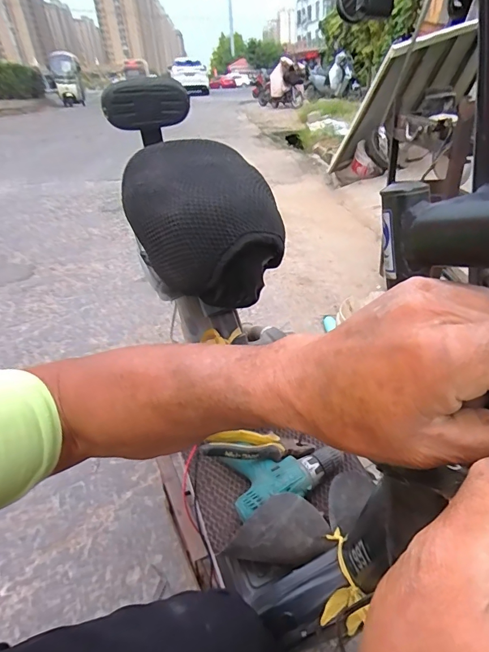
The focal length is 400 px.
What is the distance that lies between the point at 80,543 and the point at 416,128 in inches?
69.49

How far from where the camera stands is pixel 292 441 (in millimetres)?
653

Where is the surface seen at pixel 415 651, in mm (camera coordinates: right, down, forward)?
(50, 95, 107)

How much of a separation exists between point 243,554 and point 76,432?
332 mm

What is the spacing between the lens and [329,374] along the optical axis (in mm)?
181

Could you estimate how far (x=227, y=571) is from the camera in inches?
21.46

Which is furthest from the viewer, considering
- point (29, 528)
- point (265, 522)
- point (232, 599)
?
point (29, 528)

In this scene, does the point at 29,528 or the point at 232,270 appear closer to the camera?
the point at 232,270

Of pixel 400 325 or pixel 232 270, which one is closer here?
pixel 400 325

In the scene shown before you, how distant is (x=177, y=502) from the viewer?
82.9cm

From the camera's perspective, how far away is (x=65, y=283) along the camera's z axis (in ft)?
8.049

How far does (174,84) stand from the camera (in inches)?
36.33

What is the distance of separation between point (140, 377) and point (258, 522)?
1.079 ft

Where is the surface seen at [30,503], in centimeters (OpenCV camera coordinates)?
(-55.9, 48.3, 113.0)

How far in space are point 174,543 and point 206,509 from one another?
427 mm

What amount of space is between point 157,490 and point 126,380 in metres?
0.913

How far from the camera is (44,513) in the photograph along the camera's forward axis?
3.626 ft

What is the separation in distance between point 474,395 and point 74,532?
3.734 feet

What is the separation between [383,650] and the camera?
115 millimetres

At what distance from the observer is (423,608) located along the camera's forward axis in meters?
0.112

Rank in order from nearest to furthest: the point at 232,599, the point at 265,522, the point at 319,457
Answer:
the point at 232,599 → the point at 265,522 → the point at 319,457

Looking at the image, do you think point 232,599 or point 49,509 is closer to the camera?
point 232,599

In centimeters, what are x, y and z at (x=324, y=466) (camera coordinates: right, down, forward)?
(12.6, 21.8, 59.6)
